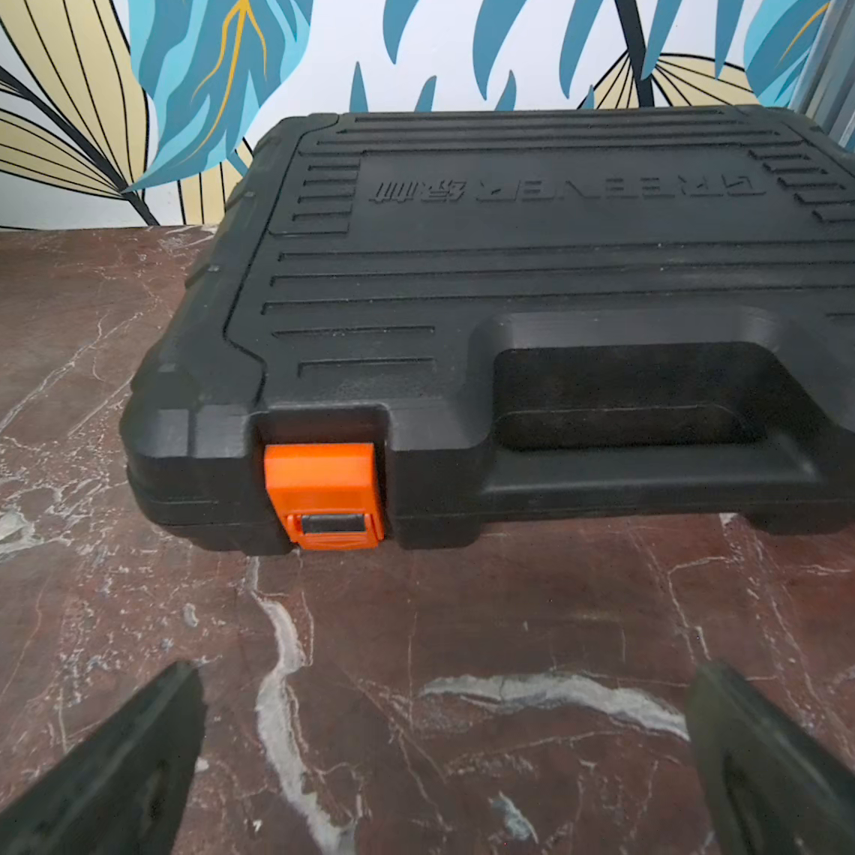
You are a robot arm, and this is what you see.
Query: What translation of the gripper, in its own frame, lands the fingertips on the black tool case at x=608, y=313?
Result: right 6.3 cm, then up 2.7 cm, then forward 12.9 cm
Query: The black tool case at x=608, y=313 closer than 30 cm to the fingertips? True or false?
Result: true
